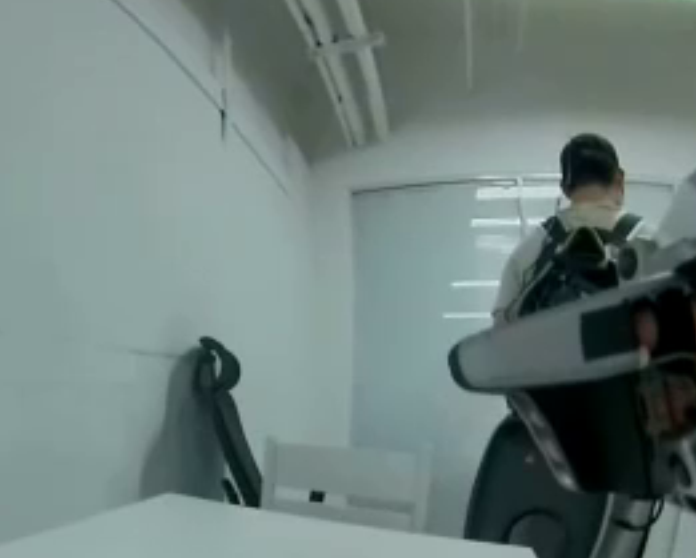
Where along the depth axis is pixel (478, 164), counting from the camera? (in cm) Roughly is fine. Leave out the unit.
295
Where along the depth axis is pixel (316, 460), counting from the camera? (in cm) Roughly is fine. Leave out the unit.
81
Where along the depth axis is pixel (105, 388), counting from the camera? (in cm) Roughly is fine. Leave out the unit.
80
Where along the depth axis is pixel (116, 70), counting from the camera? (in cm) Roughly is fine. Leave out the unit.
105
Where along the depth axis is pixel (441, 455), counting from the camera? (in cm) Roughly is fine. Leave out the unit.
247
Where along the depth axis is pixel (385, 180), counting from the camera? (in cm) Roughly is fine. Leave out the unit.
301
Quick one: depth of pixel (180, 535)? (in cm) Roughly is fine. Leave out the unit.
41
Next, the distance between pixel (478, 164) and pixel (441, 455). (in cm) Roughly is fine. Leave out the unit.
188
